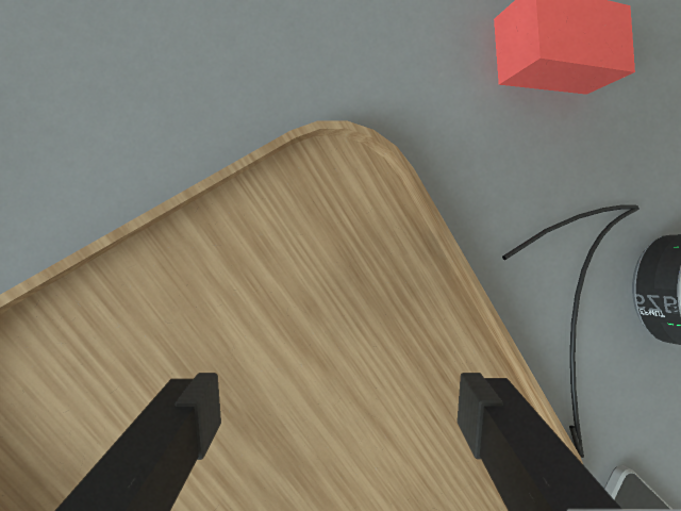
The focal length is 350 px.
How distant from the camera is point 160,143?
0.531ft

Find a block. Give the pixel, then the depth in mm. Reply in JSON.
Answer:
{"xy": [564, 45], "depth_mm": 205}

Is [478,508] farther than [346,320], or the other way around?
[478,508]

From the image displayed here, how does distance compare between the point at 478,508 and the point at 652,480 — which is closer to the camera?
the point at 478,508

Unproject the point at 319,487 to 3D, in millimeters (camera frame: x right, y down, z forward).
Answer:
(-11, 120, 181)

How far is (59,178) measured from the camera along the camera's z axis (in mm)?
149

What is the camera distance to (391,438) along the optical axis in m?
0.194

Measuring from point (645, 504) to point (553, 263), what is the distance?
0.634 feet

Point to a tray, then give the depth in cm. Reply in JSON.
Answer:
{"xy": [286, 330], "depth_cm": 17.6}

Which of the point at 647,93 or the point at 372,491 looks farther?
the point at 647,93

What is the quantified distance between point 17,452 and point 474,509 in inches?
9.29

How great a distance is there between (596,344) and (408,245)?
6.78 inches

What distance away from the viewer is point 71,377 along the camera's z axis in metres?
0.146

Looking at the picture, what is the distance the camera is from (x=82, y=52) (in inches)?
6.00

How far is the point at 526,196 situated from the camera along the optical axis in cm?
23.4

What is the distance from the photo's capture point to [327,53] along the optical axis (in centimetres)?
19.0

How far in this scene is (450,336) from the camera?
0.209 meters

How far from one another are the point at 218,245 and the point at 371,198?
0.279ft

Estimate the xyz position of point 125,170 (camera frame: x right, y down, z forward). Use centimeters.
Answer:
(-9.7, -3.8, 15.7)
